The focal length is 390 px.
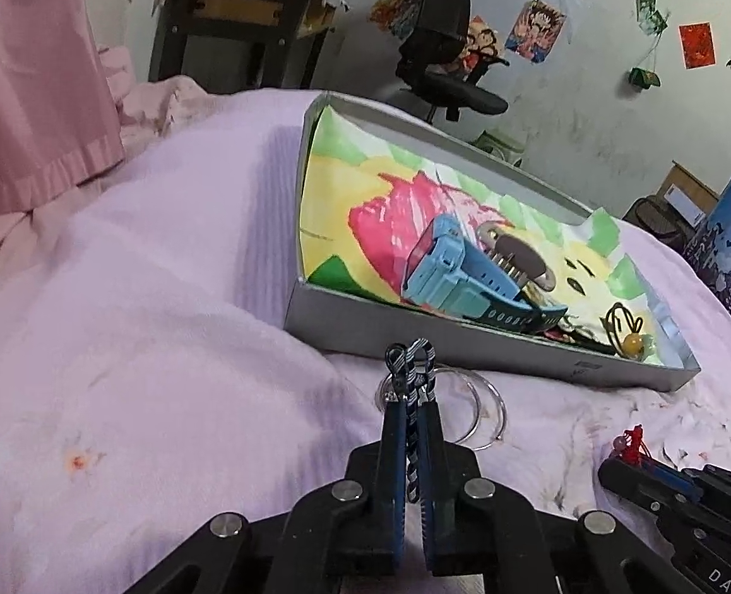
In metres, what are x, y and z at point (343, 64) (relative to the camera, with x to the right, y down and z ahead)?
(-0.147, -1.232, 1.802)

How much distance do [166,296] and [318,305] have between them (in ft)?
0.209

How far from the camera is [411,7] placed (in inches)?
62.61

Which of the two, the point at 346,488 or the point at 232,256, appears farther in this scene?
the point at 232,256

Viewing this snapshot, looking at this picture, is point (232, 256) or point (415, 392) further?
point (232, 256)

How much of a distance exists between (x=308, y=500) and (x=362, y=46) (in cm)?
215.0

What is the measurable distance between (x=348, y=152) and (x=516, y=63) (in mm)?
2051

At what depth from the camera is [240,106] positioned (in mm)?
360

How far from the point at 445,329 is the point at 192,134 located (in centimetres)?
25.3

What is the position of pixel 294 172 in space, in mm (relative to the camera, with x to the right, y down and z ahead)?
(-51, -86, 259)

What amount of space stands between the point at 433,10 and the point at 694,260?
152.7 cm

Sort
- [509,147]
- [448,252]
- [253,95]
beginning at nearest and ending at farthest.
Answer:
[448,252]
[253,95]
[509,147]

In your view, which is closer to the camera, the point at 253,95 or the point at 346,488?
the point at 346,488

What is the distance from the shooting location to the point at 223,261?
0.569 feet

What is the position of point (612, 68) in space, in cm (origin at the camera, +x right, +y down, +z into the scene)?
(141.7, -140.8, 168.0)

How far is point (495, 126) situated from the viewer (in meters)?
2.017

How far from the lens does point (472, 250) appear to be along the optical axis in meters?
0.215

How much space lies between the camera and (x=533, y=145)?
207.3 centimetres

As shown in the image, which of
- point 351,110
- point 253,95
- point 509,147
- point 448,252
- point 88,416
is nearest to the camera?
point 88,416

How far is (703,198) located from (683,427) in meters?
1.662

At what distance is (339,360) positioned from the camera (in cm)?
16.2

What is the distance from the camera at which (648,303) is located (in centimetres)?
32.1

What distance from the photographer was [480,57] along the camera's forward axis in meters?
1.716
